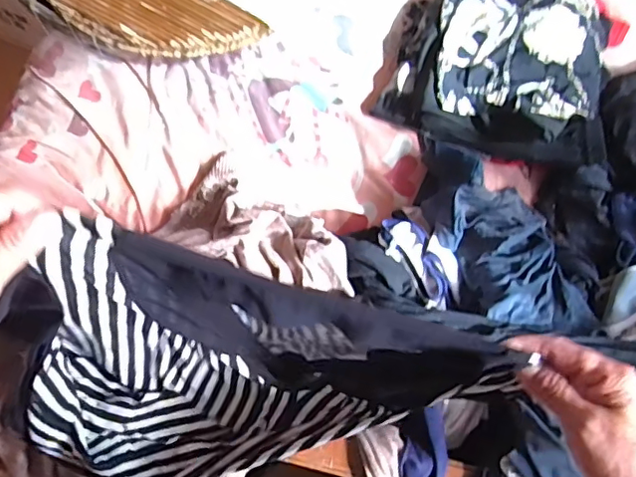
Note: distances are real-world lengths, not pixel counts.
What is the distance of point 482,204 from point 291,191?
285 mm

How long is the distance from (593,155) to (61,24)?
2.523 ft

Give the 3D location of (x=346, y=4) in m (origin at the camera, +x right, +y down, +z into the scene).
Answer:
(0.049, -0.396, 0.935)

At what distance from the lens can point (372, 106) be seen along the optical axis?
881mm

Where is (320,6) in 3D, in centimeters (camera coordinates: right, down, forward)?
(0.5, -39.0, 92.9)

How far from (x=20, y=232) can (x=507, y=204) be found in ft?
2.003

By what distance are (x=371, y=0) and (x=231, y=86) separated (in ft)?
0.937

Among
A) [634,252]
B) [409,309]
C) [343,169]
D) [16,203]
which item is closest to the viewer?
[16,203]

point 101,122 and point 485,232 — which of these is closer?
point 485,232

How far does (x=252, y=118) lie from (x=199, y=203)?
16.7 centimetres

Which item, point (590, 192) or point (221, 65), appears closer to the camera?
point (590, 192)

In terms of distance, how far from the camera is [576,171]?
798 mm

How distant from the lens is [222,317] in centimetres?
47.7

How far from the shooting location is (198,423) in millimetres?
558

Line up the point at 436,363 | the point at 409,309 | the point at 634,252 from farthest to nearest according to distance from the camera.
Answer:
the point at 634,252 > the point at 409,309 > the point at 436,363

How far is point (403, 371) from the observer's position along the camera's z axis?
0.460m

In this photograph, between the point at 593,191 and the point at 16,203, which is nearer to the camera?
the point at 16,203

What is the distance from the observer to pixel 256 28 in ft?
2.383

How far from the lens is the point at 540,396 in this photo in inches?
14.41

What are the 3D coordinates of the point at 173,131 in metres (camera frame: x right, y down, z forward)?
(-0.227, -0.168, 0.887)

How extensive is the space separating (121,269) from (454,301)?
465mm

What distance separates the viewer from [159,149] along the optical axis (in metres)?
0.880

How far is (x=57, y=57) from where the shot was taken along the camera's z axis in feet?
3.078
